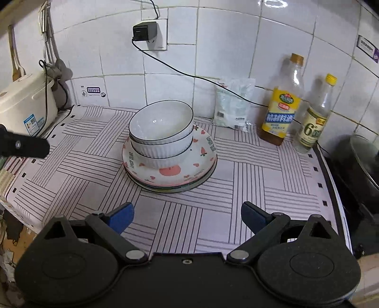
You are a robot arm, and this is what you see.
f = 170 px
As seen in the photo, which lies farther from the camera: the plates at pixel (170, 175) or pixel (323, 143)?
pixel (323, 143)
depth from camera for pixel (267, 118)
42.4 cm
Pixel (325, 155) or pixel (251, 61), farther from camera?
pixel (325, 155)
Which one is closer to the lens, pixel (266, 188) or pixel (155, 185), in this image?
pixel (155, 185)
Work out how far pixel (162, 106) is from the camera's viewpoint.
33.7 cm
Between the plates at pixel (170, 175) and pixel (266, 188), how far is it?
20.9 cm
